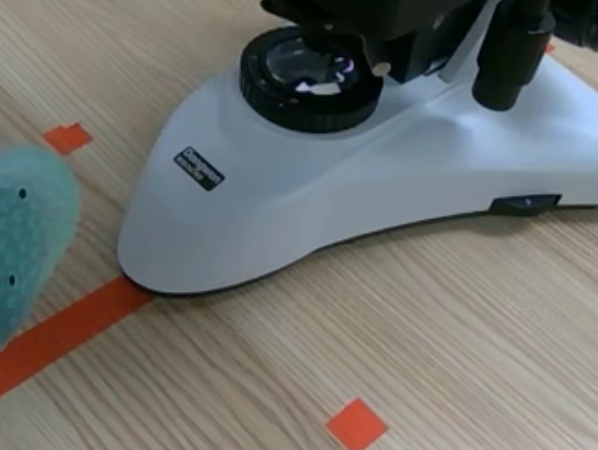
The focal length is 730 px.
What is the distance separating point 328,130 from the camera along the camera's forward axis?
0.319m

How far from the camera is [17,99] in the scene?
417 mm

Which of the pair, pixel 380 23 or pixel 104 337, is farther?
pixel 104 337

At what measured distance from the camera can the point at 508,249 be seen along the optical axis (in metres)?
0.390

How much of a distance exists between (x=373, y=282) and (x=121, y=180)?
0.459 ft

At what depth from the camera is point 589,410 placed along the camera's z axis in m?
0.331

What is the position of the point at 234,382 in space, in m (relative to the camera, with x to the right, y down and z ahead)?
(-0.027, 0.067, 0.321)

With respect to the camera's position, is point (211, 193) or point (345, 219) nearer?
point (211, 193)

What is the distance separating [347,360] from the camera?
33.5 cm

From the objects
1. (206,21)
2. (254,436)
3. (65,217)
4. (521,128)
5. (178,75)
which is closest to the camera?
(65,217)

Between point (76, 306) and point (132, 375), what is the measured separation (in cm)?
4.3

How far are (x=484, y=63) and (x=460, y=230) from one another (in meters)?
0.109

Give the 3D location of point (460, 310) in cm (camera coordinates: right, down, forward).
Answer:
(8.1, 4.3, 35.9)

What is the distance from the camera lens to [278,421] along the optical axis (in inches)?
12.27

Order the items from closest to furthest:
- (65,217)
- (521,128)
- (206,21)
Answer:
(65,217) < (521,128) < (206,21)

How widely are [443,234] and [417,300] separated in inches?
1.92

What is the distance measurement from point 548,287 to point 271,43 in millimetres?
192

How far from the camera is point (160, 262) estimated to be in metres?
0.325

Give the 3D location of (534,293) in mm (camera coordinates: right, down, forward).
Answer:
(124, 36, 372)

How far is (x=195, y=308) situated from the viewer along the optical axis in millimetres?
343

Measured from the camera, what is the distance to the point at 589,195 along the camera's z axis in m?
0.395

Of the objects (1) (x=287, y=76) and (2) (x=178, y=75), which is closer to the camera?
(1) (x=287, y=76)

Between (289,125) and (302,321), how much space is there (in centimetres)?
9.3
